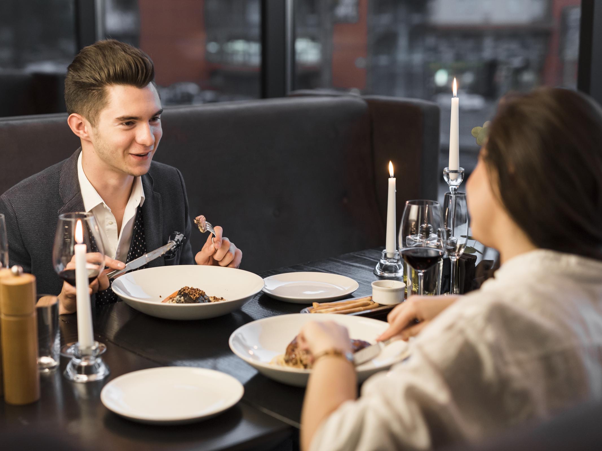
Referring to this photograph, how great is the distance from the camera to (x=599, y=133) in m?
0.86

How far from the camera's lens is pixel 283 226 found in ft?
10.0

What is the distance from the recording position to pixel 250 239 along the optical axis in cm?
295

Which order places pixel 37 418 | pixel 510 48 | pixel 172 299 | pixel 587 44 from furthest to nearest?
pixel 510 48
pixel 587 44
pixel 172 299
pixel 37 418

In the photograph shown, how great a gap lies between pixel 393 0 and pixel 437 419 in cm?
345

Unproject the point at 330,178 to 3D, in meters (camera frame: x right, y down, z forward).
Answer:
(0.13, -0.21, 3.20)

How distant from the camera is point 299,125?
306 cm

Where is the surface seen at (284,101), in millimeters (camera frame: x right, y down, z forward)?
(-70, -534, 3027)

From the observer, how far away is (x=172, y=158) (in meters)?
2.66

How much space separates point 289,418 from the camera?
104 cm

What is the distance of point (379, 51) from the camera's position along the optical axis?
4.00 meters

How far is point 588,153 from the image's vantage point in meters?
0.84

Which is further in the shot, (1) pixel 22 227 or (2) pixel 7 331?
(1) pixel 22 227

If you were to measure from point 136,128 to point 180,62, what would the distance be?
3.85 m

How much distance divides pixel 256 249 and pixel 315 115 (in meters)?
0.65

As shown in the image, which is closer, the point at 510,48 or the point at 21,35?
the point at 510,48

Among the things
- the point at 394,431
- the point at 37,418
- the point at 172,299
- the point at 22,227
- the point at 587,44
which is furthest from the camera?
the point at 587,44

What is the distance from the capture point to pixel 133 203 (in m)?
1.94

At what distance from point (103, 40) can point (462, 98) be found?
220 cm

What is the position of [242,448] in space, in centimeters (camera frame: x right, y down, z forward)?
(-8, 31, 97)

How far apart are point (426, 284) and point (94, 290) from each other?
72 cm

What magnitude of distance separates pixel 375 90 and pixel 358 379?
10.3 ft

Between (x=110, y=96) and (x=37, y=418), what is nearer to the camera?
(x=37, y=418)
